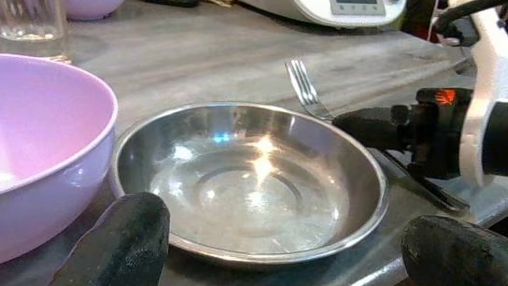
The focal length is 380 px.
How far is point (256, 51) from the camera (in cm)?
47.3
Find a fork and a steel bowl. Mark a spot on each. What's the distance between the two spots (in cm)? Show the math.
Fork: pixel (302, 83), depth ≈ 35.7 cm
Steel bowl: pixel (264, 186), depth ≈ 24.6 cm
Difference across the image ≈ 10.6 cm
Depth difference = 35.7 - 24.6 = 11.1 cm
Total distance = √(difference across the image² + depth difference²) = √(10.6² + 11.1²) = 15.3 cm
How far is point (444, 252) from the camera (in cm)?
8.4
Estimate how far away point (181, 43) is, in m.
0.463
